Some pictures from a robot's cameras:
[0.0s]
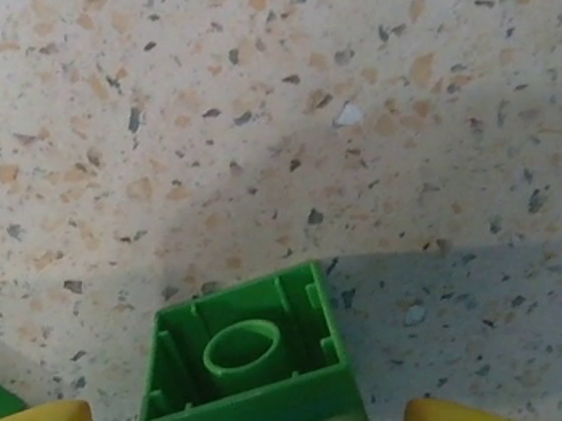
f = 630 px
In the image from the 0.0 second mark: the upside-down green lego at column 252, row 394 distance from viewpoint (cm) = 8.9
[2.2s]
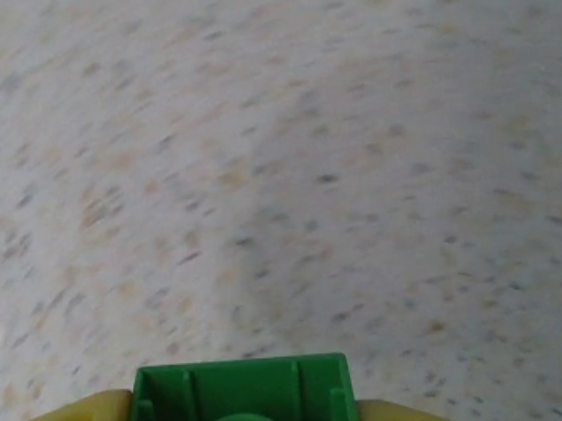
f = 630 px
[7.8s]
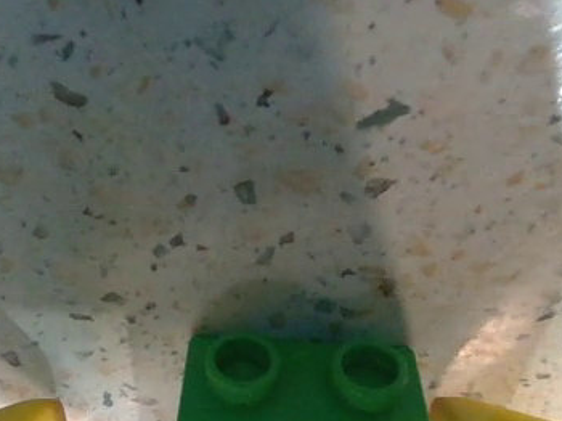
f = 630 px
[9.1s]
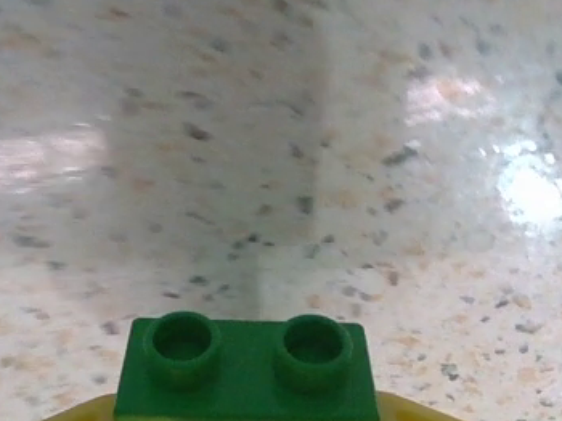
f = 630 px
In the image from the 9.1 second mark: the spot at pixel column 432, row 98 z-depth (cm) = 10.1
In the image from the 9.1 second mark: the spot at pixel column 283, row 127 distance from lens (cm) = 10.3
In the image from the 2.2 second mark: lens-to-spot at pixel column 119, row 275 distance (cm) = 15.4
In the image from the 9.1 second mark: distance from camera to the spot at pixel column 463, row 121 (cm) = 10.3
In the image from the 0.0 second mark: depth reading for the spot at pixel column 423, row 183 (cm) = 11.2
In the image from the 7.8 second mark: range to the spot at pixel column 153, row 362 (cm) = 9.2
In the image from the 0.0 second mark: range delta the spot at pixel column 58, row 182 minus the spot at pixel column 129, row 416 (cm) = -2.0
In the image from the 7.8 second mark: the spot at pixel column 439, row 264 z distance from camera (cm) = 8.1
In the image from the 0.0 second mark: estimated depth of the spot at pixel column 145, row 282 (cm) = 11.4
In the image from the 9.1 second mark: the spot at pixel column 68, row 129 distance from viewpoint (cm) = 10.1
